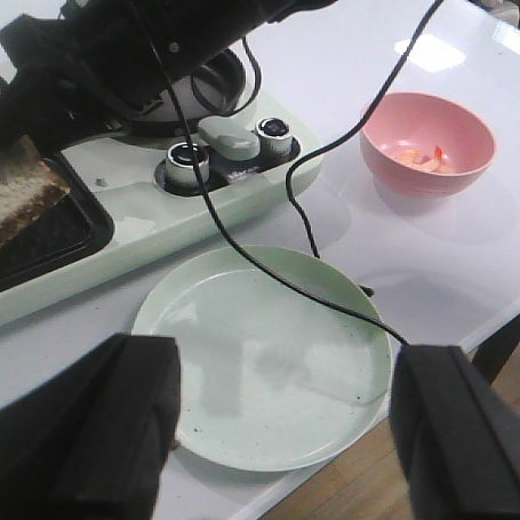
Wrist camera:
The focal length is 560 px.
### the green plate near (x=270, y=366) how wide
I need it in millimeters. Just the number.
178

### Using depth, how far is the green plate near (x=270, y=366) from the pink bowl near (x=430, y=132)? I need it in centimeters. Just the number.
32.9

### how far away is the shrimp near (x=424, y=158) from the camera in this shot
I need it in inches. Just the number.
23.2

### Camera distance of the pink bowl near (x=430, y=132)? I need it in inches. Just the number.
23.6

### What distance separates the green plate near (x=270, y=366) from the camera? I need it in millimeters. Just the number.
408

